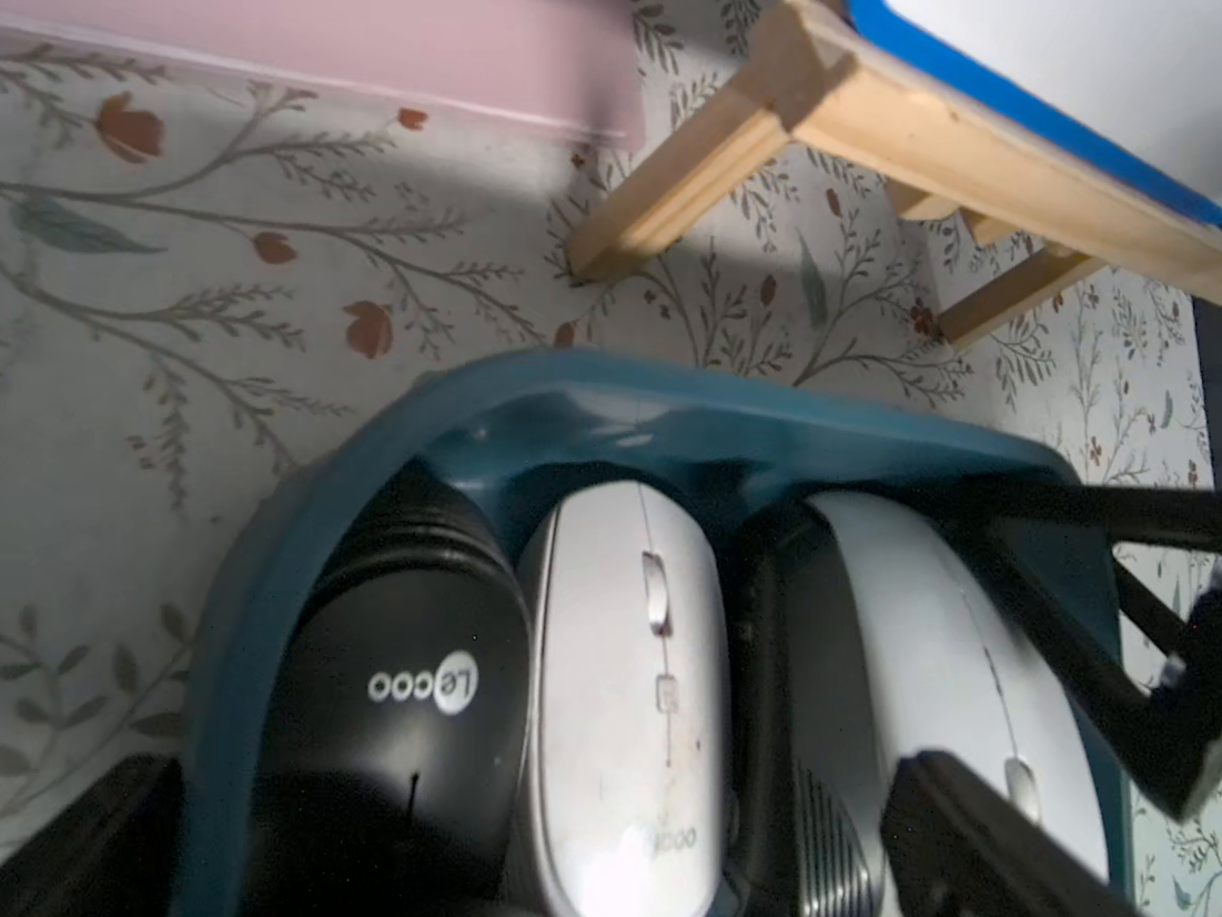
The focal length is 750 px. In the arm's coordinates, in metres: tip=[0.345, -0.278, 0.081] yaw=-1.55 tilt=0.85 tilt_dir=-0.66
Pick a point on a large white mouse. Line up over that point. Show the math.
Large white mouse: pixel (886, 666)
Spot straight below the gripper: (333, 683)
Offset right in the image ≈ 0.091 m
Offset up in the image ≈ 0.002 m
Image right, in the arm's axes = (cos(yaw), sin(yaw)) = (cos(-1.55), sin(-1.55)) = (0.021, -1.000)
Image up, in the arm's axes = (-sin(yaw), cos(yaw)) = (1.000, 0.021)
Move = offset right · image right + offset up · image up = 0.091 · (0.021, -1.000) + 0.002 · (1.000, 0.021) = (0.004, -0.091) m
Target = tip + move = (0.345, -0.278) + (0.004, -0.091) = (0.349, -0.369) m
Length of the move = √(0.004² + (-0.091)²) = 0.091 m
Lined up already (within 0.02 m)? 0.091 ≥ 0.02, so no
